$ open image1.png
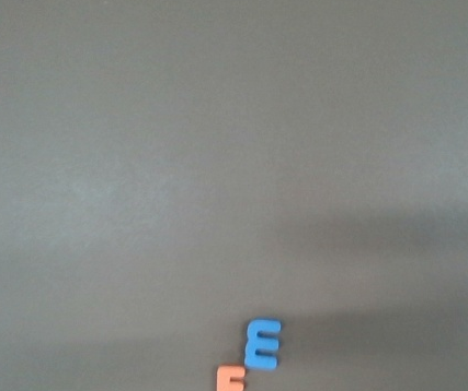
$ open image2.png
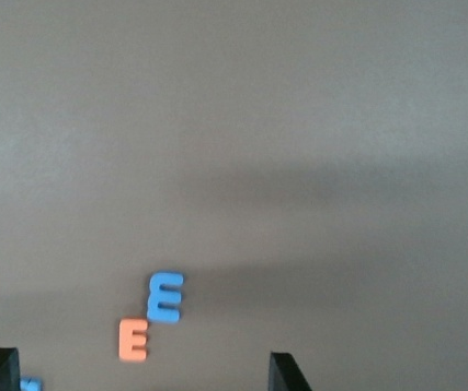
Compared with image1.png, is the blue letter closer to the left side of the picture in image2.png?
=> yes
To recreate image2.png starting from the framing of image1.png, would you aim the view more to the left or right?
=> right
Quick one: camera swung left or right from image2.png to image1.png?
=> left
